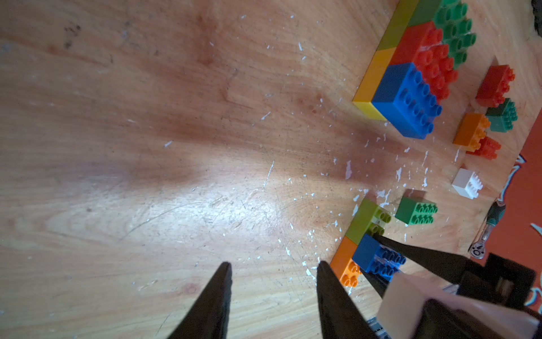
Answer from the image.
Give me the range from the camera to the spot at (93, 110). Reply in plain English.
It's roughly 0.096 m from the lens.
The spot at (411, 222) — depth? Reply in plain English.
0.258 m from the camera.
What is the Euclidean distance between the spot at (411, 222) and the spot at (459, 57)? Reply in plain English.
Just about 0.188 m.
